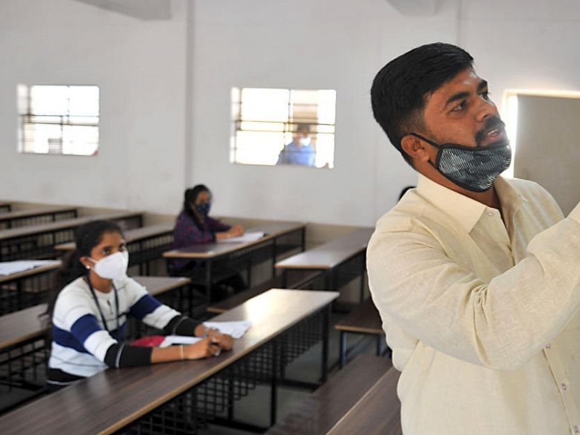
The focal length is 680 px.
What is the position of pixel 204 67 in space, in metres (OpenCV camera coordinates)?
(-0.81, -1.42, 6.43)

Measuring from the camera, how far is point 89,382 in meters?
2.14

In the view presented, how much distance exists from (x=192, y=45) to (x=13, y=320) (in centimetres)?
414

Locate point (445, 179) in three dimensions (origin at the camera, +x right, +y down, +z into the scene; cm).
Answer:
(21, -5, 92)

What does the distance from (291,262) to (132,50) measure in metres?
3.39

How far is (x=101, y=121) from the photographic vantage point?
22.6ft

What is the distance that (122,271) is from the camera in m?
2.67

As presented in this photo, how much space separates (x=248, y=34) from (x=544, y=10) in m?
2.60

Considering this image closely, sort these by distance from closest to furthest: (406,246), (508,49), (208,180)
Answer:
(406,246), (508,49), (208,180)

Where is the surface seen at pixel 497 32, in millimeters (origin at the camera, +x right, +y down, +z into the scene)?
(1677, -1501, 5383)

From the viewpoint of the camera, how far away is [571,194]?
2.07 metres

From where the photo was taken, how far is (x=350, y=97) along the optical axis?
5.91 metres

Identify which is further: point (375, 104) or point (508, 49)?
point (508, 49)

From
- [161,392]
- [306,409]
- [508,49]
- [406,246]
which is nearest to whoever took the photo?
[406,246]

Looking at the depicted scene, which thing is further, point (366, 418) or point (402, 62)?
point (366, 418)

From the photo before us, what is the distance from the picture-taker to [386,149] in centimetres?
577

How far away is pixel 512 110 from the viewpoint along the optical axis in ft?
17.4

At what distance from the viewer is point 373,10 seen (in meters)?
5.75

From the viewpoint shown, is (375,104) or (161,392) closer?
(375,104)

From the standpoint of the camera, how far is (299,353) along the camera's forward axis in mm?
3425

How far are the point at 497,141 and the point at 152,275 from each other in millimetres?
5841

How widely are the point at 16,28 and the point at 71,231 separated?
2.44 meters

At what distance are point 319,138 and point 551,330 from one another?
557 cm
